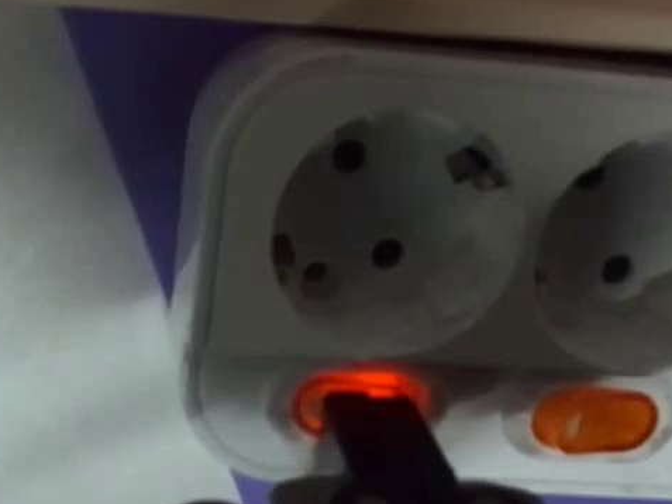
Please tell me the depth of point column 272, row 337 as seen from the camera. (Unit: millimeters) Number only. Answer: 166
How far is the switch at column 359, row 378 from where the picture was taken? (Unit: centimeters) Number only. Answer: 17.2
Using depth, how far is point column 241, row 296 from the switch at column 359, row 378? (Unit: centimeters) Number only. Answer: 2.5
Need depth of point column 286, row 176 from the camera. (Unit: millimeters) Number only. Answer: 159
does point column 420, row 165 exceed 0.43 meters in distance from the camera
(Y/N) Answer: N
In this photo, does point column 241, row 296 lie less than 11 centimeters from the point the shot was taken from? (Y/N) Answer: N
